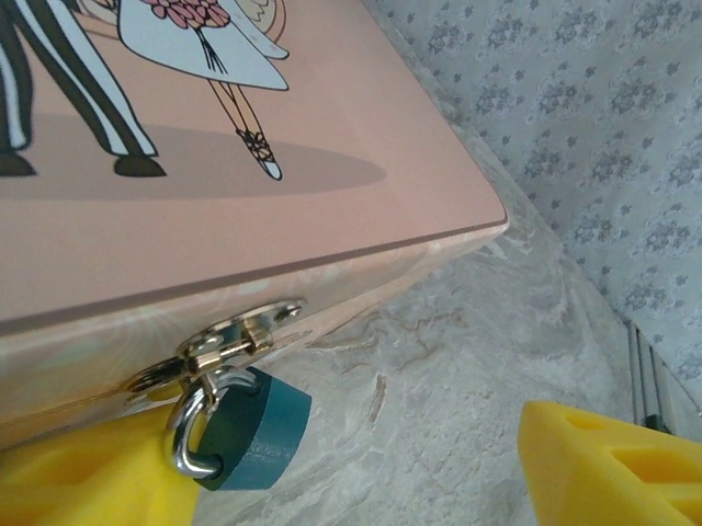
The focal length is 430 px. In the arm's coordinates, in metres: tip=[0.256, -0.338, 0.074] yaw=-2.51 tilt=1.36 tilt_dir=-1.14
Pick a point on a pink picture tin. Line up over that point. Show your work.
Pink picture tin: pixel (275, 209)
Going straight down, the gripper lands at: (220, 493)
Offset right in the image ≈ -0.041 m (measured in the arm's xy plane; from this camera angle, the point appears right of the landing spot)
Offset up in the image ≈ 0.013 m
Image right, in the arm's axes = (cos(yaw), sin(yaw)) = (cos(-2.51), sin(-2.51)) = (-0.807, -0.590)
Image up, in the arm's axes = (-sin(yaw), cos(yaw)) = (0.590, -0.807)
Move = offset right × image right + offset up × image up = -0.041 × (-0.807, -0.590) + 0.013 × (0.590, -0.807) = (0.041, 0.014) m
Goal = tip + move = (0.256, -0.338) + (0.041, 0.014) = (0.297, -0.324) m
Length of the move = √(0.041² + 0.014²) = 0.043 m
Lined up to begin with (within 0.02 m)? 0.043 ≥ 0.02, so no
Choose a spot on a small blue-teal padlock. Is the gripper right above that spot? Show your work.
Small blue-teal padlock: pixel (247, 433)
Going straight down, the gripper lands at: (220, 493)
Offset right in the image ≈ -0.023 m (measured in the arm's xy plane; from this camera angle, the point appears right of the landing spot)
Offset up in the image ≈ -0.009 m (measured in the arm's xy plane; from this camera angle, the point appears above the landing spot)
Image right, in the arm's axes = (cos(yaw), sin(yaw)) = (cos(-2.51), sin(-2.51)) = (-0.807, -0.590)
Image up, in the arm's axes = (-sin(yaw), cos(yaw)) = (0.590, -0.807)
Move = offset right × image right + offset up × image up = -0.023 × (-0.807, -0.590) + (-0.009) × (0.590, -0.807) = (0.013, 0.021) m
Goal = tip + move = (0.256, -0.338) + (0.013, 0.021) = (0.269, -0.317) m
Length of the move = √(0.013² + 0.021²) = 0.025 m
Lined up (within 0.02 m)? 0.025 ≥ 0.02, so no
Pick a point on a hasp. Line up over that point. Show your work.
Hasp: pixel (225, 334)
Going straight down, the gripper lands at: (220, 493)
Offset right in the image ≈ -0.039 m
Offset up in the image ≈ -0.004 m
Image right, in the arm's axes = (cos(yaw), sin(yaw)) = (cos(-2.51), sin(-2.51)) = (-0.807, -0.590)
Image up, in the arm's axes = (-sin(yaw), cos(yaw)) = (0.590, -0.807)
Move = offset right × image right + offset up × image up = -0.039 × (-0.807, -0.590) + (-0.004) × (0.590, -0.807) = (0.029, 0.026) m
Goal = tip + move = (0.256, -0.338) + (0.029, 0.026) = (0.285, -0.312) m
Length of the move = √(0.029² + 0.026²) = 0.039 m
Lined up to begin with (within 0.02 m)? 0.039 ≥ 0.02, so no
